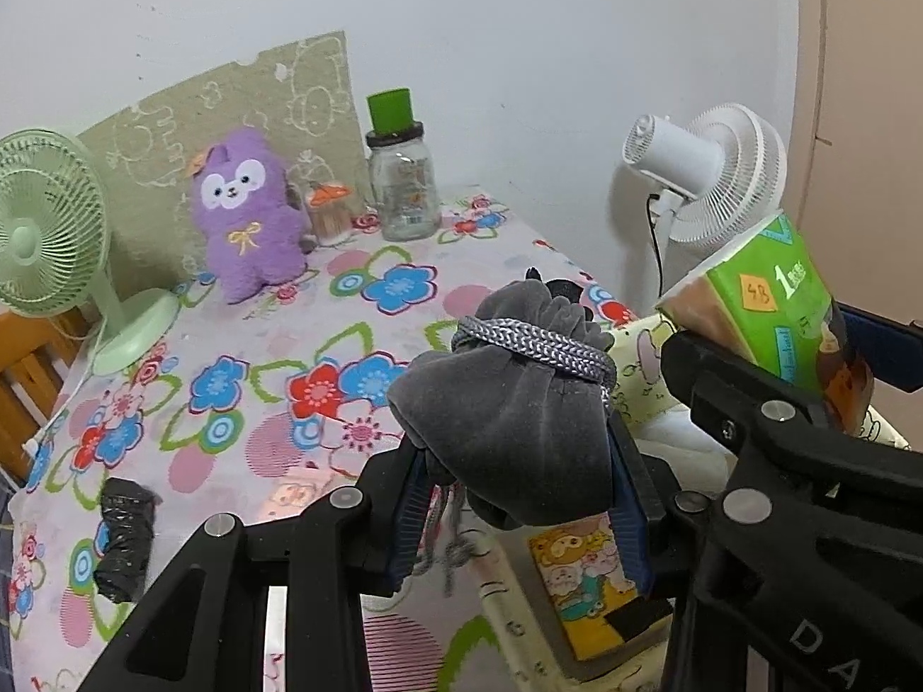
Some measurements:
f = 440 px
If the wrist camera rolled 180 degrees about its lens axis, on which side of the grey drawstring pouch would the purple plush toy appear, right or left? right
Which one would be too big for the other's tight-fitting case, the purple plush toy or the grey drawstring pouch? the purple plush toy
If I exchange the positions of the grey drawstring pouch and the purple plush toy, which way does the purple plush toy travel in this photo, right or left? right
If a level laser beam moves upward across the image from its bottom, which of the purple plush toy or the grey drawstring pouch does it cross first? the grey drawstring pouch
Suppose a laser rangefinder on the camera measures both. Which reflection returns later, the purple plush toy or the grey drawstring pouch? the purple plush toy
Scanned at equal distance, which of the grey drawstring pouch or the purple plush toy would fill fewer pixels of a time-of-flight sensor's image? the grey drawstring pouch
